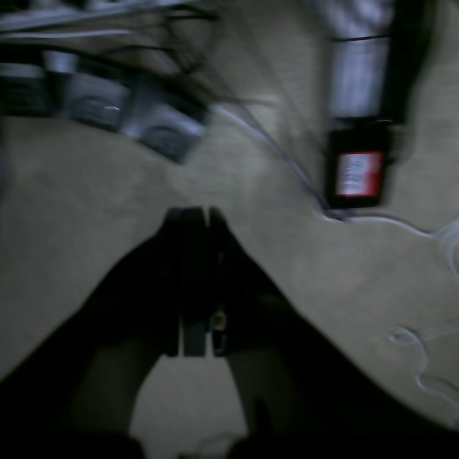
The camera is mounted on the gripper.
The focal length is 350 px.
Query: I'd like to know the width of the red label. [centimeters] Answer in a sentence.
Result: My estimate is 6.4 cm.
